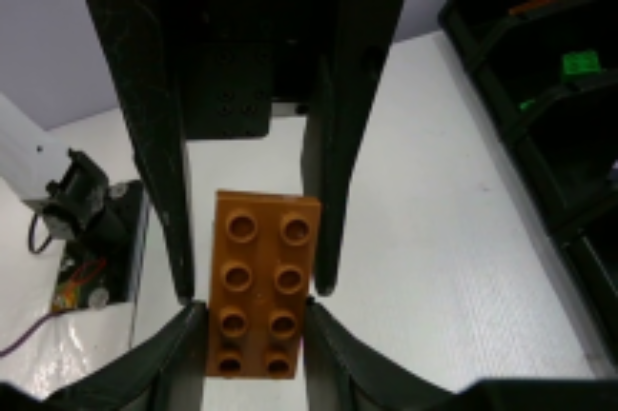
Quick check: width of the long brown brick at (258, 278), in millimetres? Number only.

31

